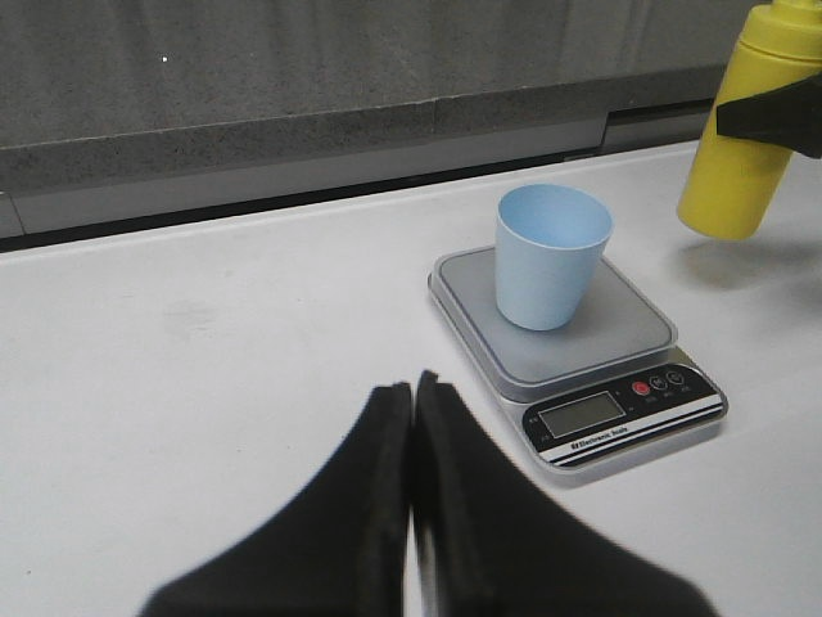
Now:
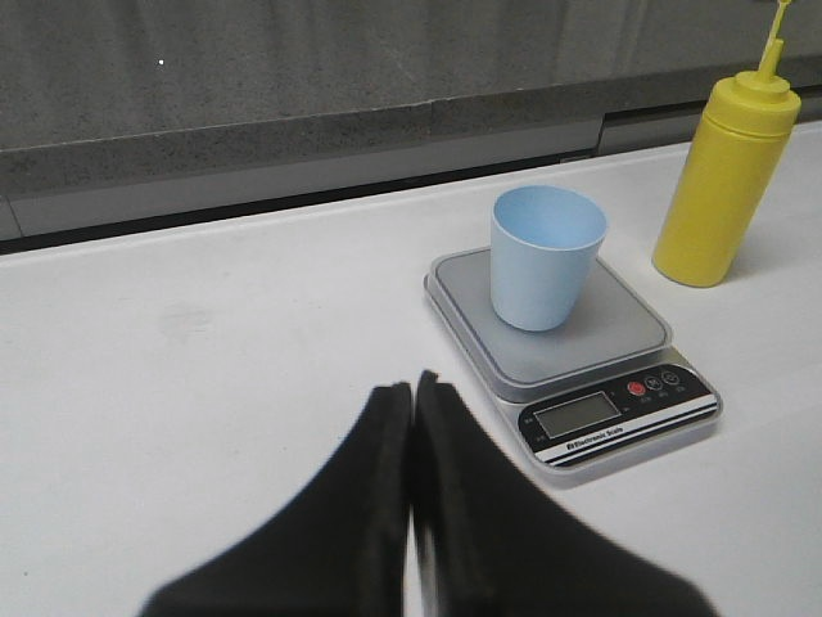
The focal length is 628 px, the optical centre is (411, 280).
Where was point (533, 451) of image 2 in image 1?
[537, 451]
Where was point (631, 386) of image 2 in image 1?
[636, 385]
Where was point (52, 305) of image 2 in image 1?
[54, 302]
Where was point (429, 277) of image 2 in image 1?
[433, 275]
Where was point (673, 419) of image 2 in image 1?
[678, 419]
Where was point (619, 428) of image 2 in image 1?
[624, 428]
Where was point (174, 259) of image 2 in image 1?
[176, 256]
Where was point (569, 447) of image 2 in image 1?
[574, 447]
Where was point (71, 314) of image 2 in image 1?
[73, 311]
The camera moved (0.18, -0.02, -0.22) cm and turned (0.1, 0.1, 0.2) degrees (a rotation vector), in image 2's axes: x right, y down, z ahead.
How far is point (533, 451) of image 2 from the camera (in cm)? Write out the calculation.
In image 1: (537, 451)
Lens distortion: small
Without the rotation = (537, 451) rotated by (-0.1, -0.1, -0.2) degrees = (537, 452)
Parallax in x = 537 - 533 = 4 px, too small to triangulate
Depth by eye ≈ 39.0 cm
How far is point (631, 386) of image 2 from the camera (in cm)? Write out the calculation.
In image 1: (636, 385)
Lens distortion: small
Without the rotation = (636, 385) rotated by (-0.1, -0.1, -0.2) degrees = (635, 385)
Parallax in x = 635 - 631 = 4 px, too small to triangulate
Depth by eye ≈ 43.2 cm
